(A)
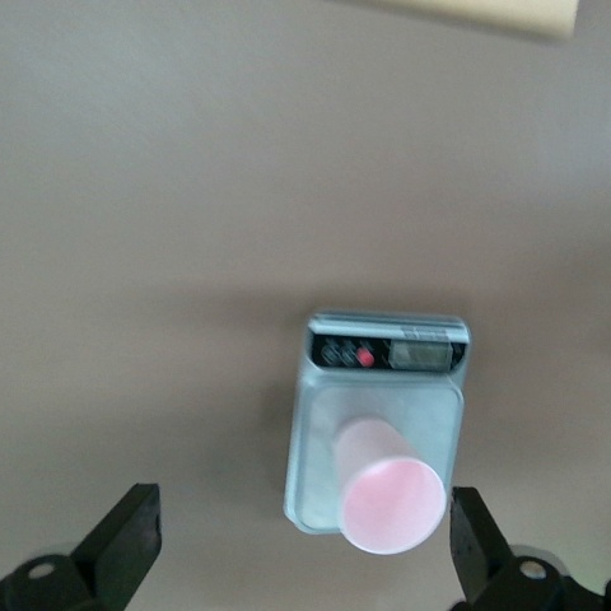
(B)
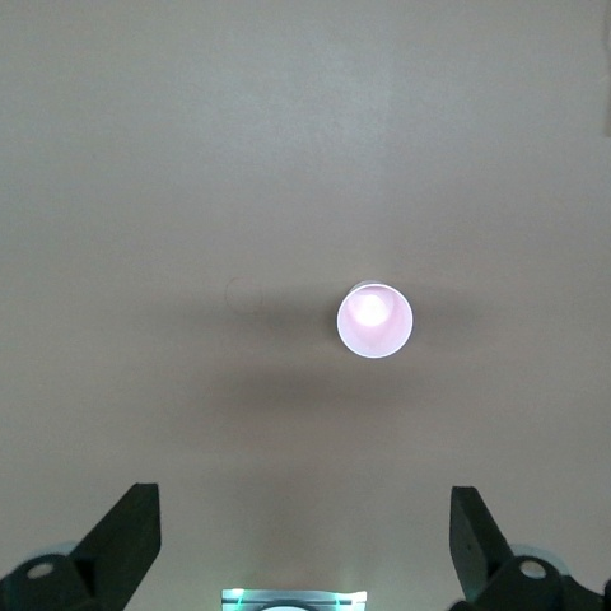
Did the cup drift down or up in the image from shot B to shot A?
Down

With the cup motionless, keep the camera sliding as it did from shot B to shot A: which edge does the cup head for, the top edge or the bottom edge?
The bottom edge

